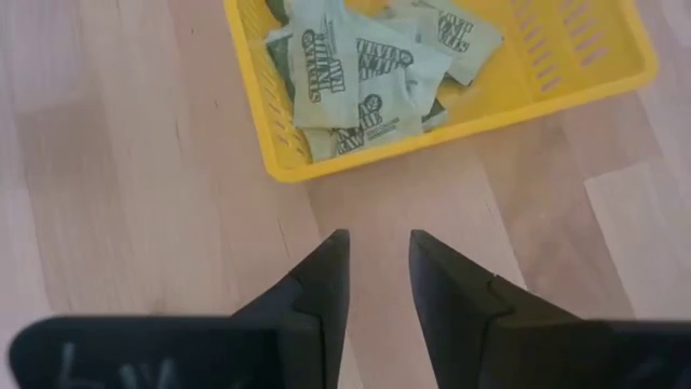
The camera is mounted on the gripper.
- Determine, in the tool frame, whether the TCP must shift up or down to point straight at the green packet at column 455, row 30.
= up
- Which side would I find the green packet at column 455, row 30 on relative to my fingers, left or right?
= right
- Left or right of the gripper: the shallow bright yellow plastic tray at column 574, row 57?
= right
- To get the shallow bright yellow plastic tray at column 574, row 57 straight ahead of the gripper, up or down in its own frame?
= up
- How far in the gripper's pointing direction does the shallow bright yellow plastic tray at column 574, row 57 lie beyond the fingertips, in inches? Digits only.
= 2.9
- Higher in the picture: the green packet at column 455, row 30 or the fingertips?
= the green packet at column 455, row 30
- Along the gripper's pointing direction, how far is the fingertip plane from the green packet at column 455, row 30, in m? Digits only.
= 0.103
